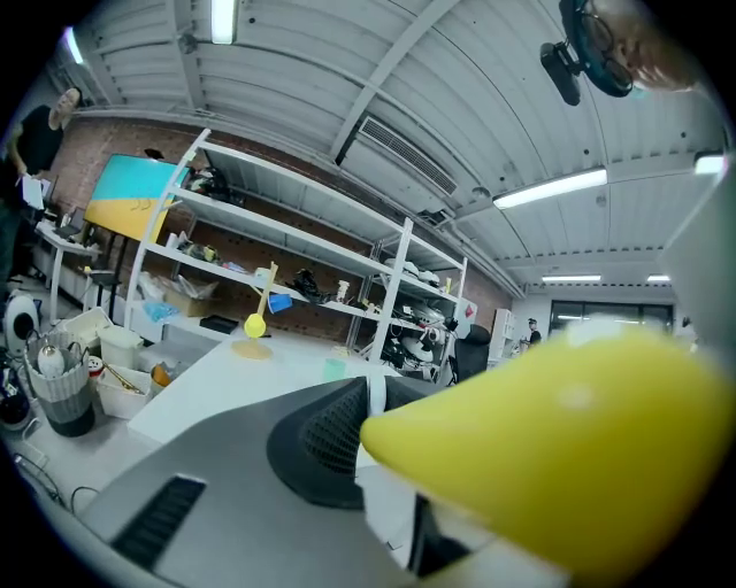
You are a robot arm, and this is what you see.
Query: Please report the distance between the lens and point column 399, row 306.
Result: 5.7 feet
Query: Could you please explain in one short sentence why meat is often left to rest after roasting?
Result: Resting helps the meat keep its juices when it is carved.
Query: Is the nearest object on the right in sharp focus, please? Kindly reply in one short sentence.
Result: No, it looks blurry.
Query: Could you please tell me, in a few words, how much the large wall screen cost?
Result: Sorry, the photo can't show that.
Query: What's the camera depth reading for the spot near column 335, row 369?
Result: 1.5 feet
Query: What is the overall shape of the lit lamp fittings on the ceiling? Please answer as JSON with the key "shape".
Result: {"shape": "long rectangle"}
